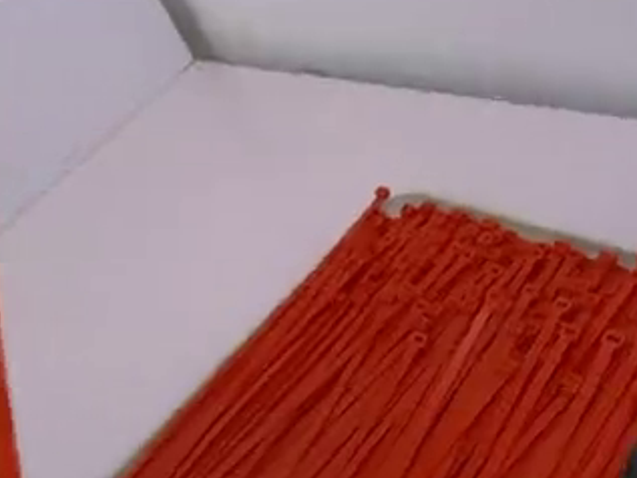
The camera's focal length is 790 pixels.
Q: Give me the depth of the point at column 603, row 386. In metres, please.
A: 0.395 m
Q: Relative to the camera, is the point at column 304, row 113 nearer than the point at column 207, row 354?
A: No
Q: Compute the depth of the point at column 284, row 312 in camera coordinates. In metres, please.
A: 0.520 m
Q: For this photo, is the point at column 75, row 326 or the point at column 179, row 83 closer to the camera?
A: The point at column 75, row 326
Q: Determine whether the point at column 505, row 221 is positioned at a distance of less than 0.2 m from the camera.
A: No
